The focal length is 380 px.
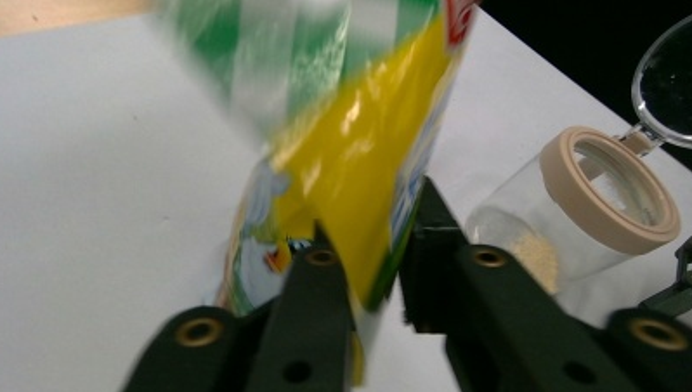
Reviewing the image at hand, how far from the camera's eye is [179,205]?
21.0 centimetres

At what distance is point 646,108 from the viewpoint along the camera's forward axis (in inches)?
8.91

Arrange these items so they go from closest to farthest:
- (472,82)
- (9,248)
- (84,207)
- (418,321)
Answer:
(418,321) < (9,248) < (84,207) < (472,82)

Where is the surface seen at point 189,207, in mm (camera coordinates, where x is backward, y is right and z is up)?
(-212, -89, -6)

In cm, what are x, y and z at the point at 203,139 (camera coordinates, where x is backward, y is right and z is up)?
(-24.1, -9.2, 3.6)

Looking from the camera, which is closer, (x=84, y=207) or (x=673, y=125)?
(x=84, y=207)

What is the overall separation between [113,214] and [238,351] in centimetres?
17.2

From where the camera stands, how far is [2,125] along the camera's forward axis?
20.1cm

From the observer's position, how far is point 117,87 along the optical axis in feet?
0.79

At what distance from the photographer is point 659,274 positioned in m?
0.33

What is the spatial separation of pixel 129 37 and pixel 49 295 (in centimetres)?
19.4

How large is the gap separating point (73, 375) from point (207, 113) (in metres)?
0.17

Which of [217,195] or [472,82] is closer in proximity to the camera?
[217,195]

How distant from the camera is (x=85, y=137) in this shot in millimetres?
214

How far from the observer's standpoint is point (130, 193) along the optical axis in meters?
0.20

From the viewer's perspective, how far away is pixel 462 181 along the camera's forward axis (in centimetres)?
30.6

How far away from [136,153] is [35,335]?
4.16 inches

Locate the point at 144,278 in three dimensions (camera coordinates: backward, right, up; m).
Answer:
(-0.182, -0.099, -0.040)

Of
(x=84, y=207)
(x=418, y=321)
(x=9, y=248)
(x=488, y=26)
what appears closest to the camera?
(x=418, y=321)

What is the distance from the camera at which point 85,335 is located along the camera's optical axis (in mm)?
161

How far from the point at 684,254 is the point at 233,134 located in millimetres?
289

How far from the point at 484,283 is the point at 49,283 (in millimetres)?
189

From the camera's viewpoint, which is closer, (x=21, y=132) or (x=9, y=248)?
(x=9, y=248)
